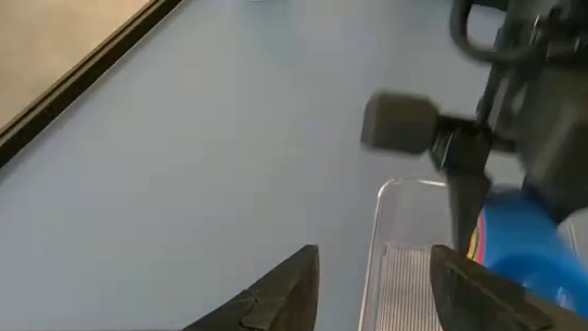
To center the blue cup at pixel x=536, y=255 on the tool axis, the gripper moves 9 cm to the right and 4 cm down.
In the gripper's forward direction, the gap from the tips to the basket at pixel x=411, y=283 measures 22 cm.
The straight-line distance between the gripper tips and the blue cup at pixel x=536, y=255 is 12 cm.
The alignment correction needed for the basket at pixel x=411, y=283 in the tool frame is 6 cm to the right and 15 cm down.
